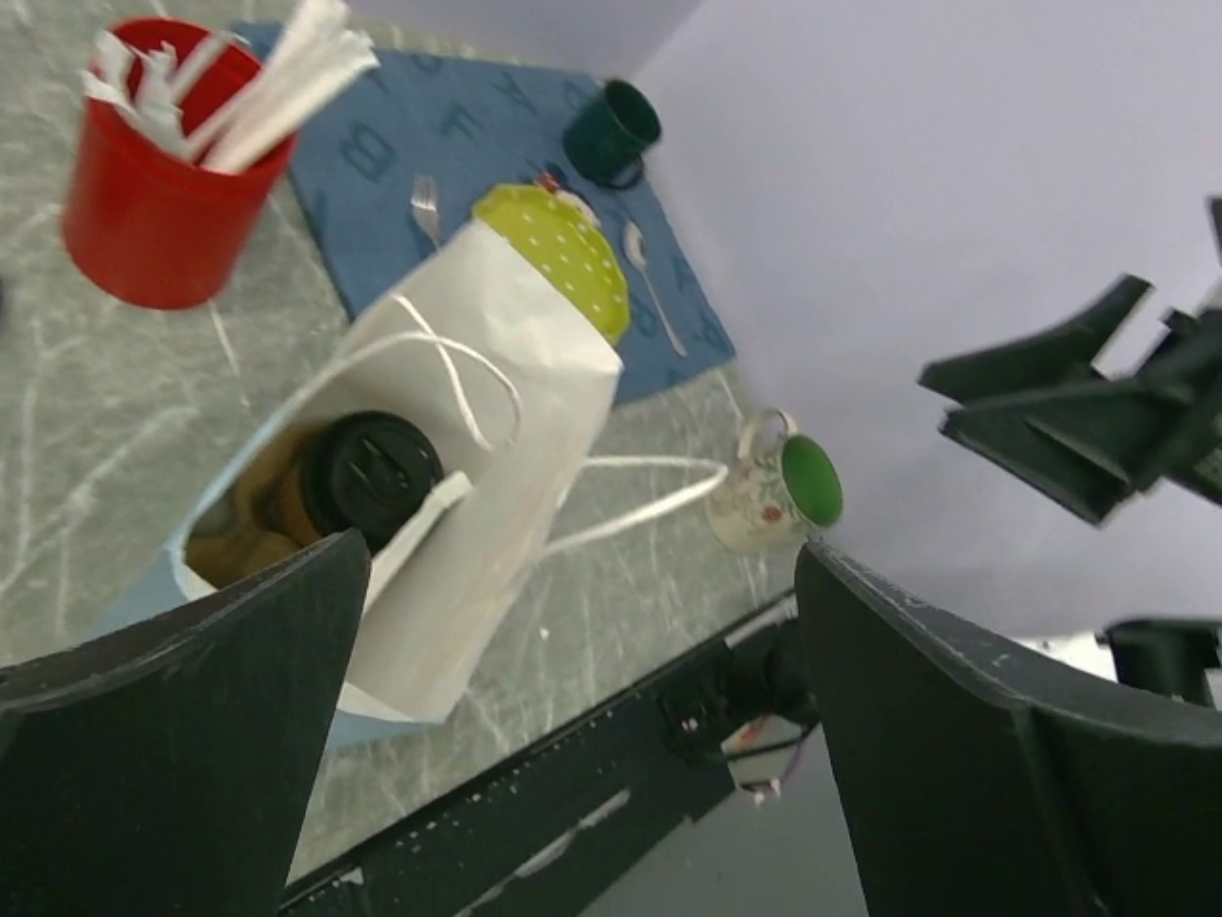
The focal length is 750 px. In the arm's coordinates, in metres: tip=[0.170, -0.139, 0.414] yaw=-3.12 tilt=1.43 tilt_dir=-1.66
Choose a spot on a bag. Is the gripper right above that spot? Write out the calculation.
Bag: at (510, 415)
Going straight down, the gripper lands at: (150, 755)
Error right in the image ≈ 0.100 m
Error up in the image ≈ 0.174 m
Image right, in the arm's axes = (cos(yaw), sin(yaw)) = (cos(-3.12), sin(-3.12)) = (-1.000, -0.022)
Image up, in the arm's axes = (-sin(yaw), cos(yaw)) = (0.022, -1.000)
Move = error right × image right + error up × image up = 0.100 × (-1.000, -0.022) + 0.174 × (0.022, -1.000) = (-0.096, -0.176) m
Target = tip + move = (0.170, -0.139) + (-0.096, -0.176) = (0.074, -0.315) m
Distance to move = √((-0.096)² + (-0.176)²) = 0.200 m
Lined up (within 0.02 m)? 0.200 ≥ 0.02, so no
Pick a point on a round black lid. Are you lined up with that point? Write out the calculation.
Round black lid: at (371, 467)
Going straight down, the gripper lands at: (150, 755)
Error right in the image ≈ 0.049 m
Error up in the image ≈ 0.151 m
Image right, in the arm's axes = (cos(yaw), sin(yaw)) = (cos(-3.12), sin(-3.12)) = (-1.000, -0.022)
Image up, in the arm's axes = (-sin(yaw), cos(yaw)) = (0.022, -1.000)
Move = error right × image right + error up × image up = 0.049 × (-1.000, -0.022) + 0.151 × (0.022, -1.000) = (-0.046, -0.152) m
Target = tip + move = (0.170, -0.139) + (-0.046, -0.152) = (0.124, -0.291) m
Distance to move = √((-0.046)² + (-0.152)²) = 0.159 m
Lined up (within 0.02 m)? 0.159 ≥ 0.02, so no
